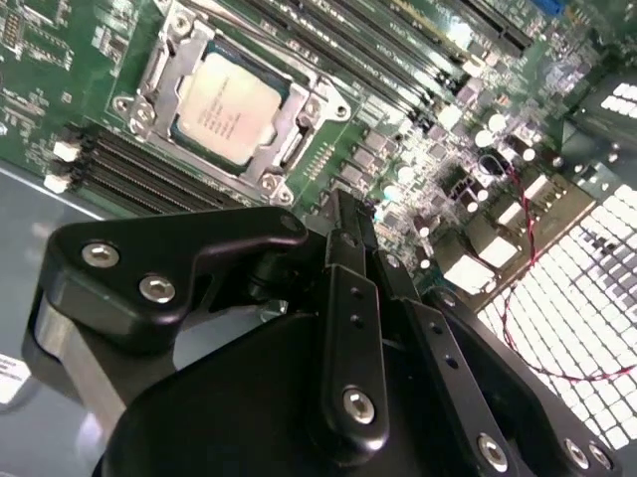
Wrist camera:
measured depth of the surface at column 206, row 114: 18.9cm
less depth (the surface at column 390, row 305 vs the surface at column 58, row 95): the surface at column 390, row 305
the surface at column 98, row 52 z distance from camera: 18.4cm
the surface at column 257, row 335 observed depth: 7.8cm
